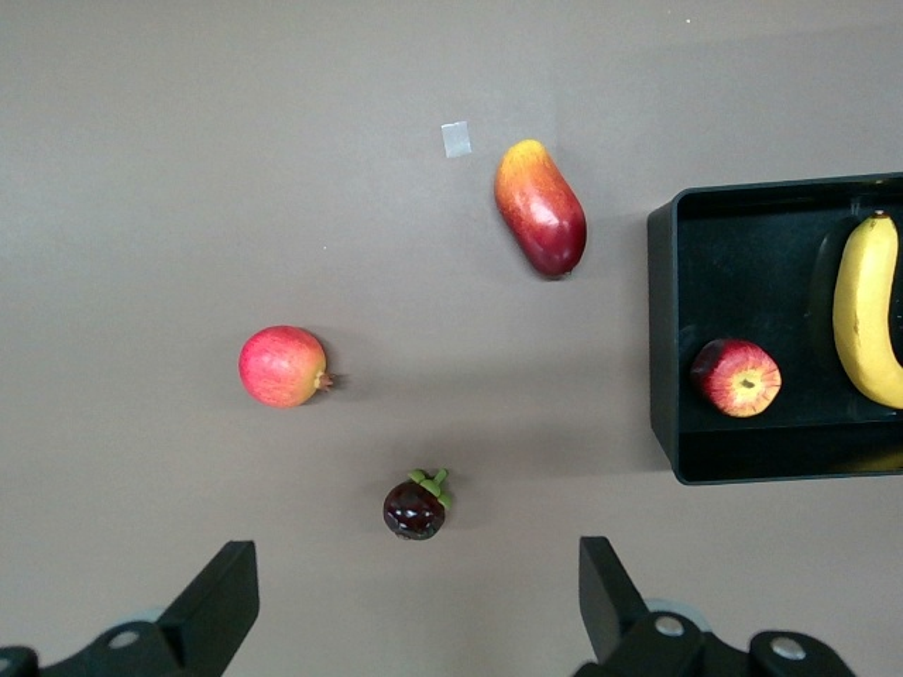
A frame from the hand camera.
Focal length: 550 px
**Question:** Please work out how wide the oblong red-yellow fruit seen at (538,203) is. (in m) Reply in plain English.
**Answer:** Probably around 0.062 m.

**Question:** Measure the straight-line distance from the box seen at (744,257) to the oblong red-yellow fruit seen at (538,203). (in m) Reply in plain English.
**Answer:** It's about 0.214 m.

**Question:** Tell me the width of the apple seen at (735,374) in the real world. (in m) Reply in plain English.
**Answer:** I'd put it at 0.073 m.

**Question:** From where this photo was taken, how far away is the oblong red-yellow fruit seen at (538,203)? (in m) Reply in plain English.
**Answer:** Roughly 0.465 m.

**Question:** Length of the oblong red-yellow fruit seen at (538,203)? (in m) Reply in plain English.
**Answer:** It's about 0.116 m long.

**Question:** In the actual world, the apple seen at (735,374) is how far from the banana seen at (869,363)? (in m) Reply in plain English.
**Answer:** Roughly 0.135 m.

